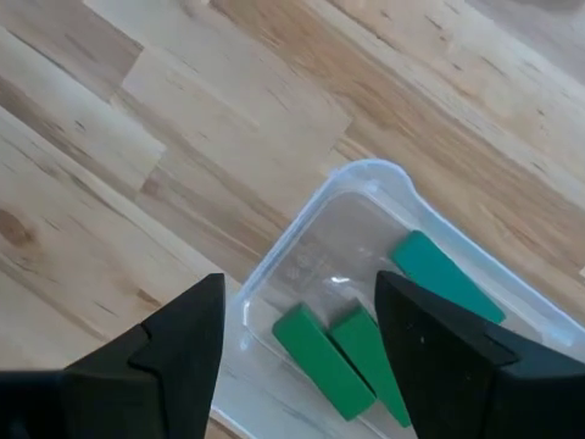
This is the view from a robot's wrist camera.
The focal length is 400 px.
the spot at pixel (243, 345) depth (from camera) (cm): 27
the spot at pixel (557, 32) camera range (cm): 26
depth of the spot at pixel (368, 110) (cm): 26
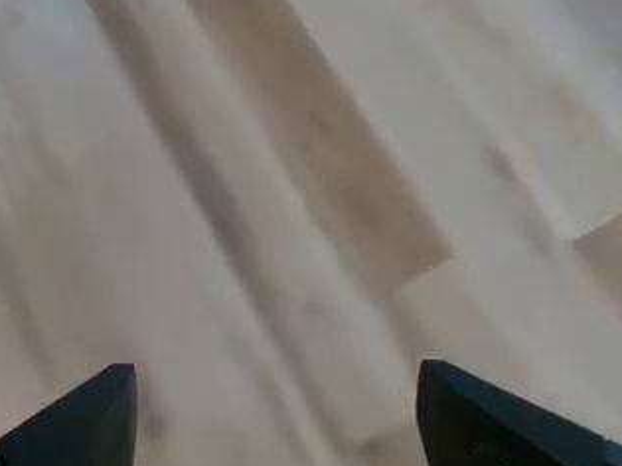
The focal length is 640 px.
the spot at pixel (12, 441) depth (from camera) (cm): 7
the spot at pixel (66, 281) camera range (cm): 29
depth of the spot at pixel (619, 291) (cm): 29
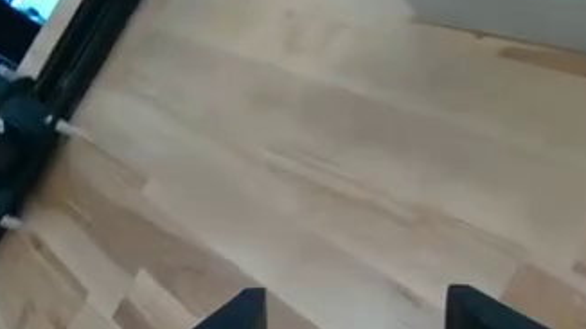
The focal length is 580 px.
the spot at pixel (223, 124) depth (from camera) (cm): 45
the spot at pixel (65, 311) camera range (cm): 47
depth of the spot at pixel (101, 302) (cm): 45
